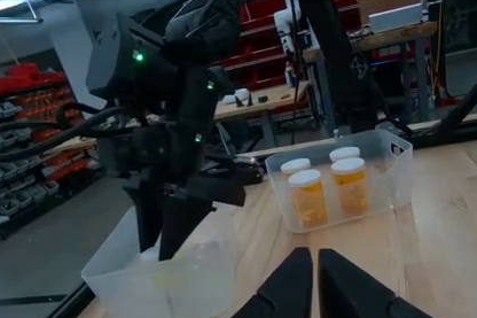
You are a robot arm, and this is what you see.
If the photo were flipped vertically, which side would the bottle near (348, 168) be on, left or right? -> right
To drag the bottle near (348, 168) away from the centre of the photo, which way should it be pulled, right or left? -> right
